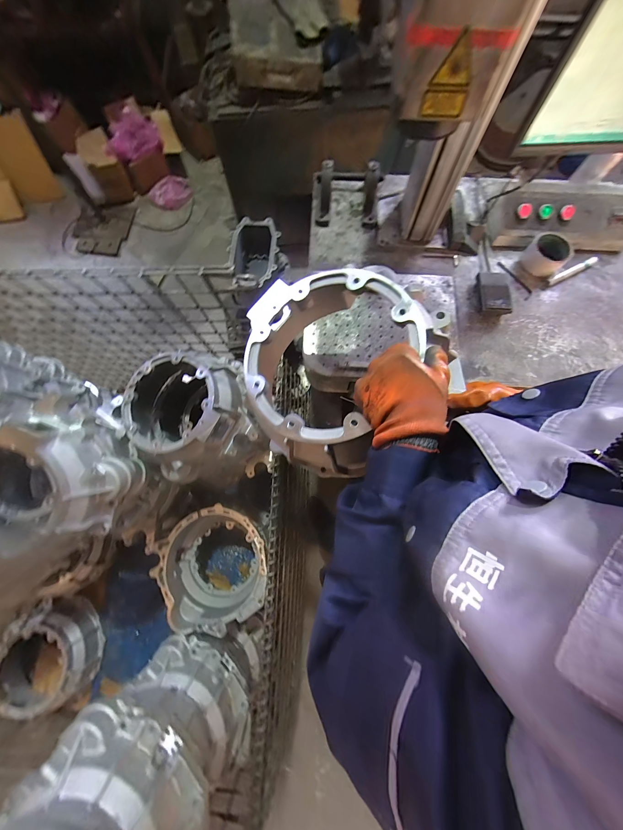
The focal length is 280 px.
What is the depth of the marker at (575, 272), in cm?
67.3
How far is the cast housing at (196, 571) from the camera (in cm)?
87.1
